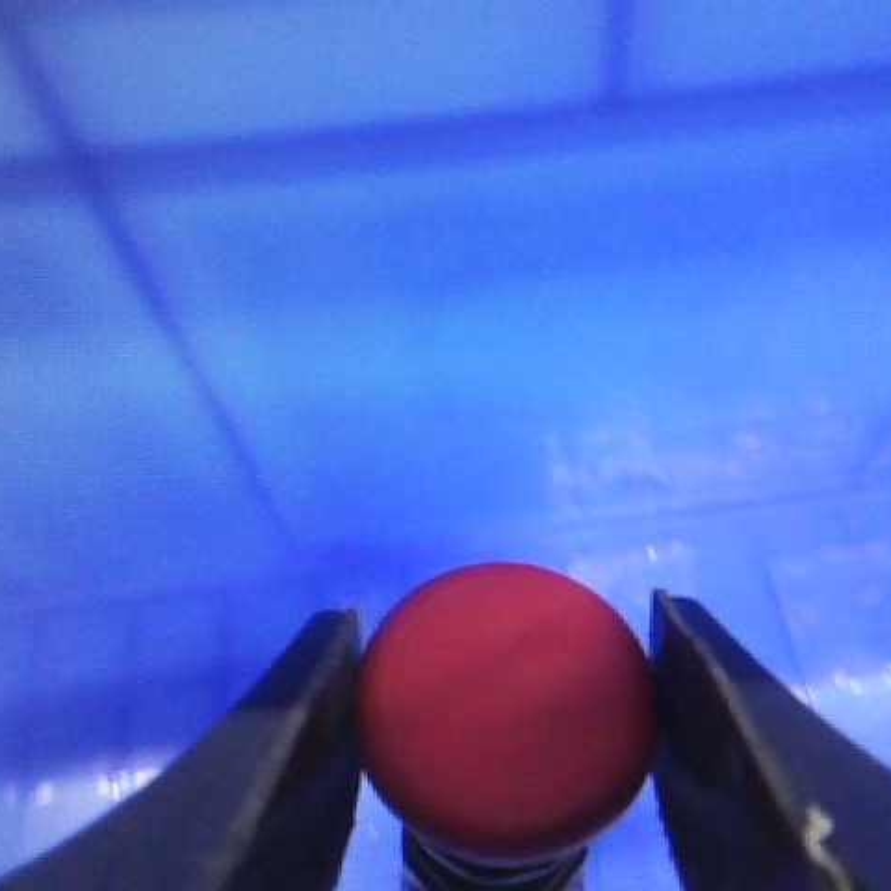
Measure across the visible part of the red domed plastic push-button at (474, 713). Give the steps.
Actual size ≈ 3.2 cm
Opposite edges: (359, 713), (654, 713)
Apparent size = 654 - 359 = 295 px
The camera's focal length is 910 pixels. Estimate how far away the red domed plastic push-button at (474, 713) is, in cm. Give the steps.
Distance from the camera = focal length × actual size / apparent size = 910 × 3.2 / 295 = 9.9 cm
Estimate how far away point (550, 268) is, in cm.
15.0
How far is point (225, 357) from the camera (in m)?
0.159
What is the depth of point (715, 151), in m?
0.134
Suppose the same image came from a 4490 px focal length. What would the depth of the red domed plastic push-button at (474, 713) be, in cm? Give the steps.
Distance from the camera = focal length × actual size / apparent size = 4490 × 3.2 / 295 = 48.7 cm
